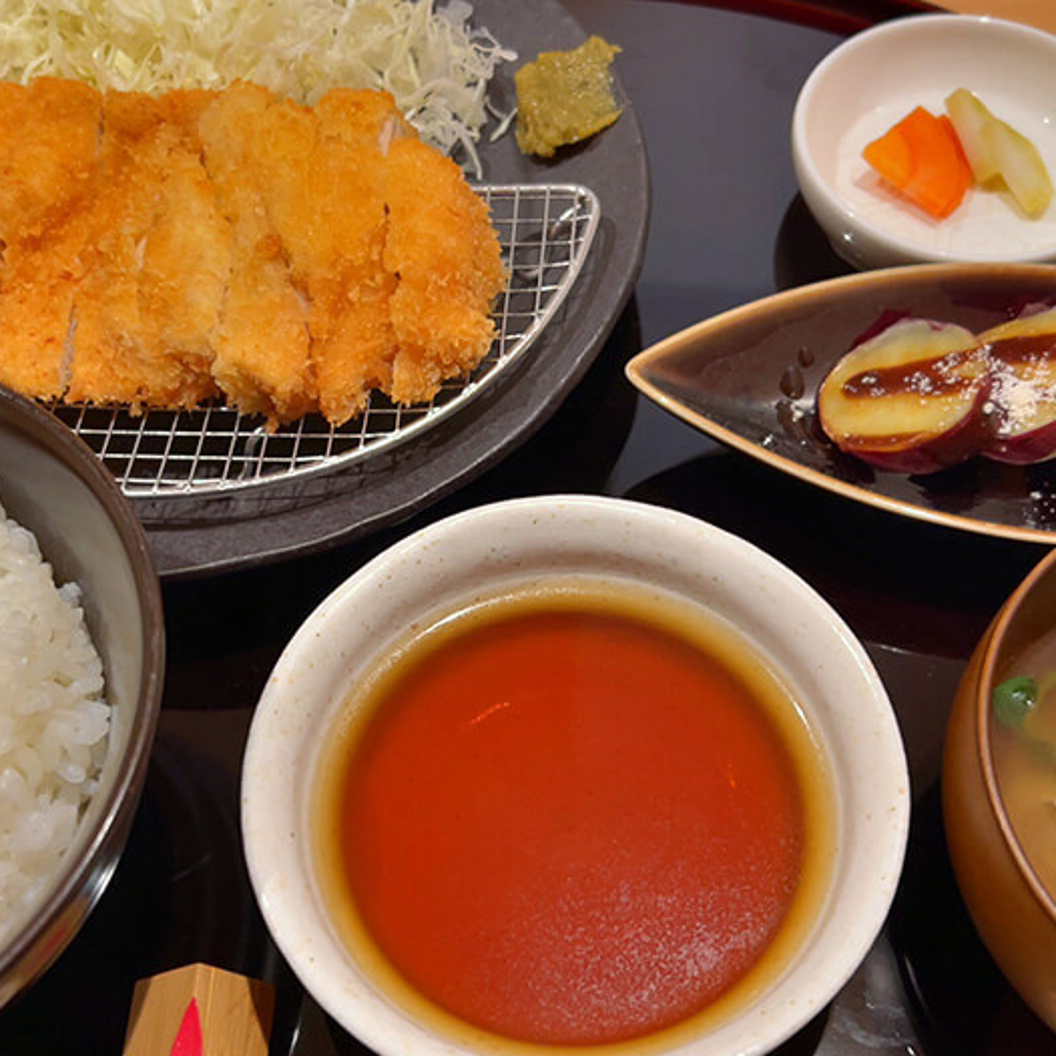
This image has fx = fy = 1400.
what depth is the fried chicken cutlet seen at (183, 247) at ~12.8in
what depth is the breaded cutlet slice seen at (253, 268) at ~12.9in
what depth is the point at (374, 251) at ~12.7in
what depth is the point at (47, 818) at ~9.3in
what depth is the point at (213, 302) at ~12.5in
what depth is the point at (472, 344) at ~12.4in
